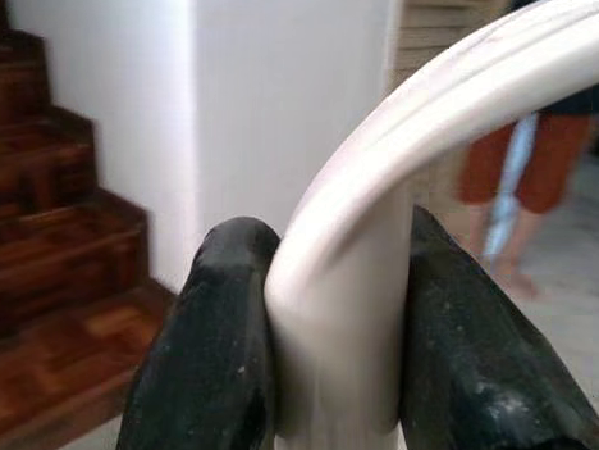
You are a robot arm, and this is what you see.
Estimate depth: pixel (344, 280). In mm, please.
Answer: around 63 millimetres
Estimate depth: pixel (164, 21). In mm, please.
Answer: around 838 millimetres
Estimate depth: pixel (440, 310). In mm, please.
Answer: around 68 millimetres
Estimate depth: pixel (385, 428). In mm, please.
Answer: around 78 millimetres
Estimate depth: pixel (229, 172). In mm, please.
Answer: around 928 millimetres
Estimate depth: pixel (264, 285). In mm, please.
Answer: around 71 millimetres
